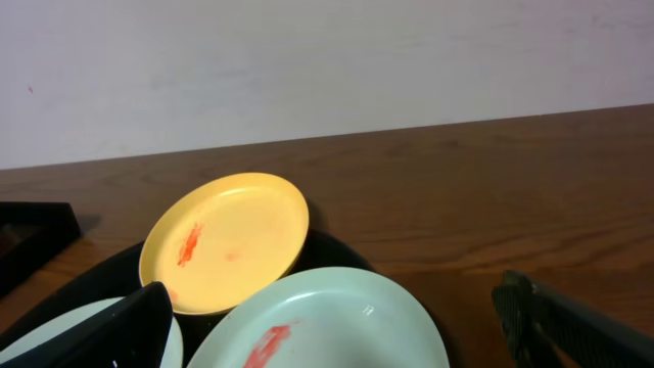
Q1. how far is the yellow plate located at (226, 239) in front of gripper along the direction its pointing
A rough figure will do.
A1. about 23 cm

Q2. Looking at the image, how far left or right of the fingertips is the black tray located at (109, 281)? A rough figure will do.
A2. left by 24 cm

Q3. Do I correct left or right to get aligned with the yellow plate located at (226, 239)?
A3. left

Q4. Depth estimate for the black tray located at (109, 281), please. A rough figure will do.
A4. about 36 cm

